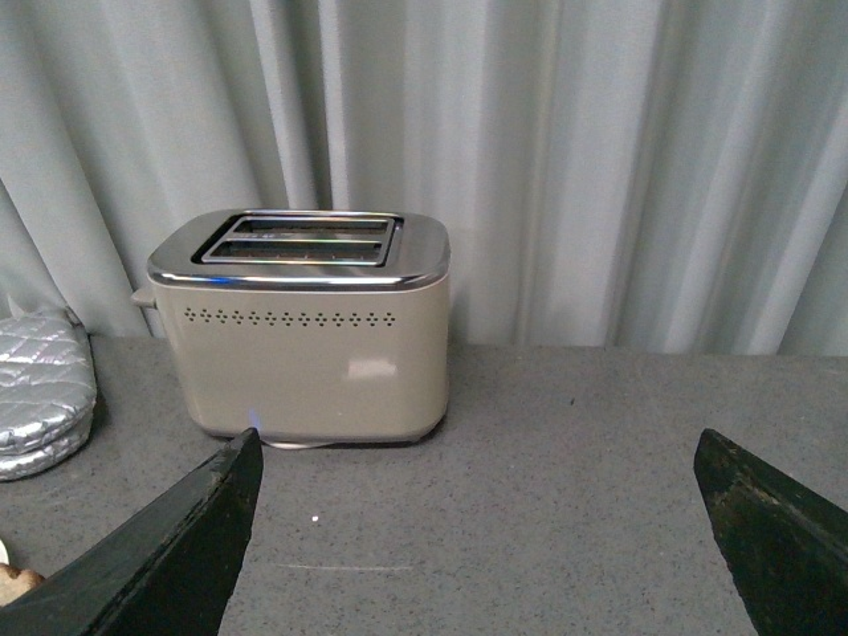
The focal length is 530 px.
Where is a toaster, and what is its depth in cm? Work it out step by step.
Pixel: (305, 318)
Opposite edges: (163, 325), (446, 331)
Size in pixels = √((446 - 163)² + (331 - 325)²) = 283 px
Real size ≈ 23.6 cm
Depth = focal length · real size / size in pixels = 530 · 23.6 / 283 = 44.2 cm
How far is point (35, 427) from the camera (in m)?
0.46
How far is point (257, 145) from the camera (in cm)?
57.6
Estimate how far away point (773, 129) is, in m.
0.54
